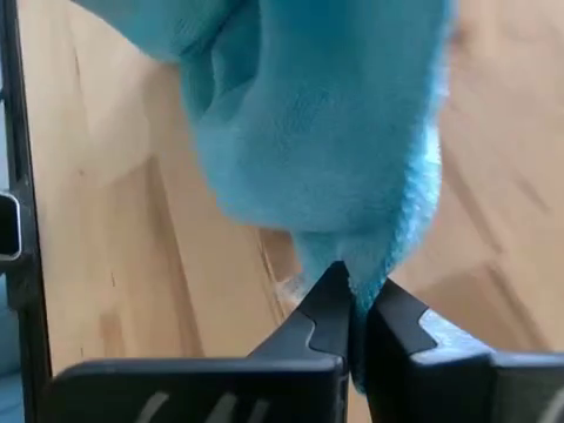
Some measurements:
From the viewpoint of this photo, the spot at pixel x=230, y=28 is 7.5 in away.
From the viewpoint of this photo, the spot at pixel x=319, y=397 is 1.4 in away.
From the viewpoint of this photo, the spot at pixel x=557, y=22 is 5.4 in away.
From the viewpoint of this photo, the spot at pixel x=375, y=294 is 3.2 in away.
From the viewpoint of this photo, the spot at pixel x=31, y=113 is 10.8 in away.
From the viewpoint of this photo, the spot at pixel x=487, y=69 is 5.7 in away.
